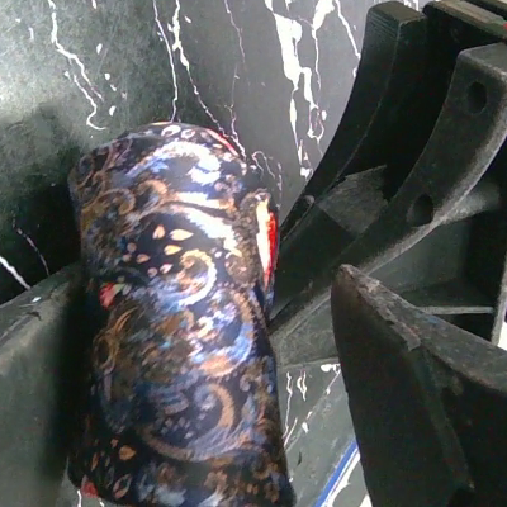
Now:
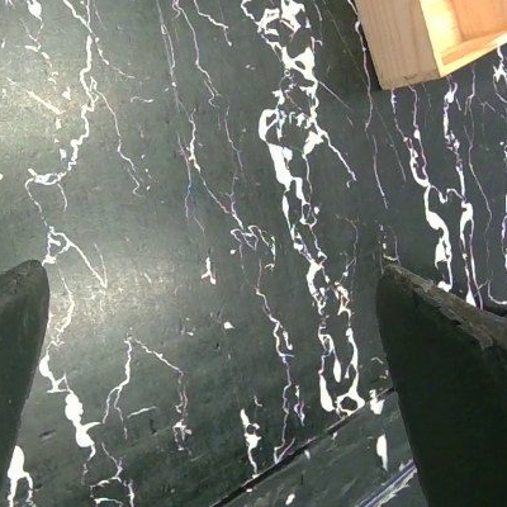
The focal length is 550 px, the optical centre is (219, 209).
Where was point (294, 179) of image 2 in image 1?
[303, 71]
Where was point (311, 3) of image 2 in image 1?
out of view
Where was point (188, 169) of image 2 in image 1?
[171, 66]
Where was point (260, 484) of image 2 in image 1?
hidden
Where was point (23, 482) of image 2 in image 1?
out of view
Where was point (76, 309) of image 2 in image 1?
hidden
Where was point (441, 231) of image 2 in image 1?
hidden
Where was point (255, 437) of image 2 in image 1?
hidden
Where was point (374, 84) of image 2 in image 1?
out of view
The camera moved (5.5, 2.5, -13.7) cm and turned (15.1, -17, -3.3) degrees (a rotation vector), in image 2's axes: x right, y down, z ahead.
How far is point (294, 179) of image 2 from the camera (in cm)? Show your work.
Match in image 1: (303, 71)
Lens distortion: small
Corrected for the turn = (303, 71) rotated by (-15.1, 17, 3.3) degrees = (483, 224)
Shift in x = 483 − 294 = 189 px
Pixels from centre = 483 − 219 = 264 px
Depth = (focal length × move right − pixels from centre × move ahead) / shift = (550 × 5.5 − 264 × (-13.7)) / 189 = (3025 − (-3616.8)) / 189 = 6641.8 / 189 = 35.1 cm
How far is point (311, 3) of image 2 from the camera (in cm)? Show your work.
Match in image 1: out of view, so can't triangulate
Estimated depth ≈ 36.1 cm
